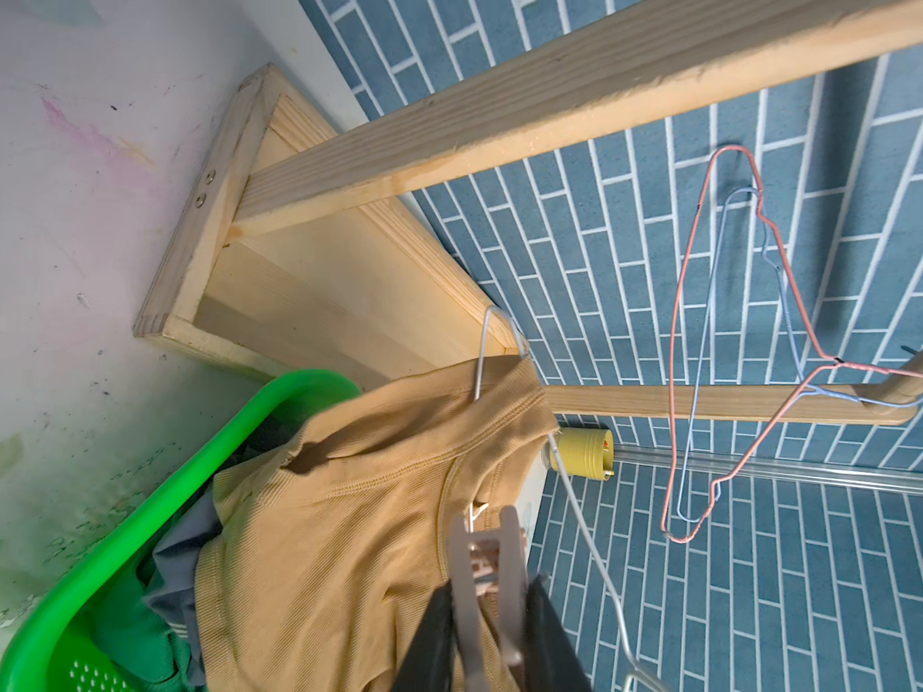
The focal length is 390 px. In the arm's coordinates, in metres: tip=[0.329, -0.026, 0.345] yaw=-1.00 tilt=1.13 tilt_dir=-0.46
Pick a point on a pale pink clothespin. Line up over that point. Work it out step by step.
Pale pink clothespin: at (486, 570)
Going straight down, the gripper lands at: (49, 458)
Offset right in the picture ≈ -0.008 m, ignoring height (the point only appears right of the landing spot because of the viewpoint)
Offset up in the picture ≈ 0.008 m, ignoring height (the point only appears below the landing spot because of the viewpoint)
Picture right, in the arm's axes = (cos(yaw), sin(yaw)) = (cos(-1.00), sin(-1.00)) = (0.540, -0.841)
Picture up, in the arm's axes = (-sin(yaw), cos(yaw)) = (0.841, 0.540)
Move = offset right · picture right + offset up · picture up = -0.008 · (0.540, -0.841) + 0.008 · (0.841, 0.540) = (0.002, 0.011) m
Target = tip + move = (0.329, -0.026) + (0.002, 0.011) = (0.331, -0.015) m
Distance to move = √(0.002² + 0.011²) = 0.011 m
Lined up before the move (within 0.02 m)? 0.011 < 0.02, so yes
